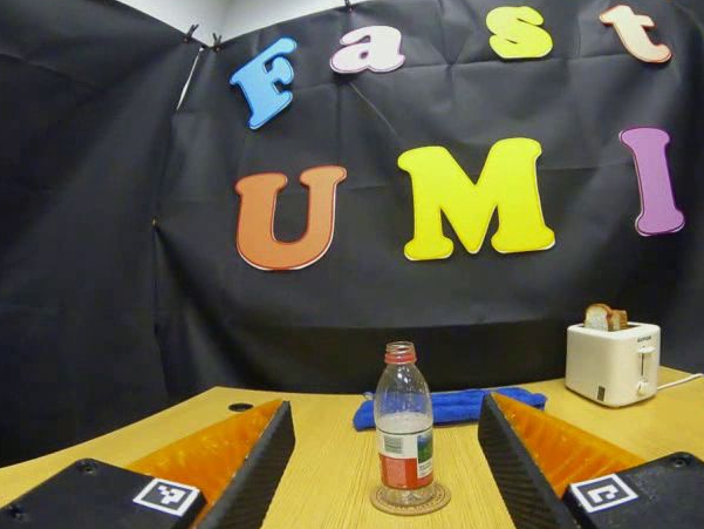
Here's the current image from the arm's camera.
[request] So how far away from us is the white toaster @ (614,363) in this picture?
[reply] 47.4 cm.
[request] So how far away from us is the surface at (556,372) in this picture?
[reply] 68.7 cm.
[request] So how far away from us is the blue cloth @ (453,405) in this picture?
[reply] 59.3 cm.
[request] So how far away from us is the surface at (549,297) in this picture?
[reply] 68.1 cm.
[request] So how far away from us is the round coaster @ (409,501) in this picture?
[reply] 30.1 cm.
